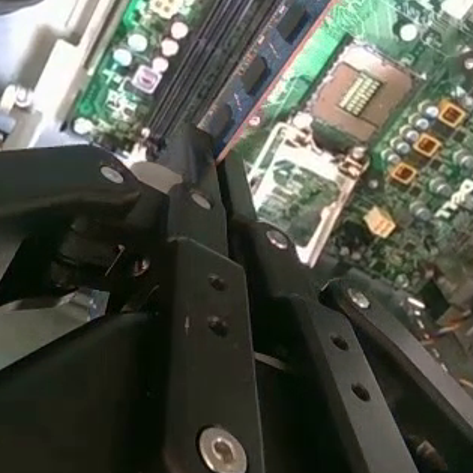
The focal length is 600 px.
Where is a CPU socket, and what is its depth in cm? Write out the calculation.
Pixel: (352, 93)
Edges: (339, 131), (384, 58)
Size in pixels = √((384 − 339)² + (131 − 58)²) = 86 px
True size ≈ 4.0 cm
Depth = focal length × true size / size in pixels = 600 × 4.0 / 86 = 27.9 cm
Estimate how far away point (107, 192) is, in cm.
10.6
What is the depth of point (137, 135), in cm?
29.4
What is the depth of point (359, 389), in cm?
8.3
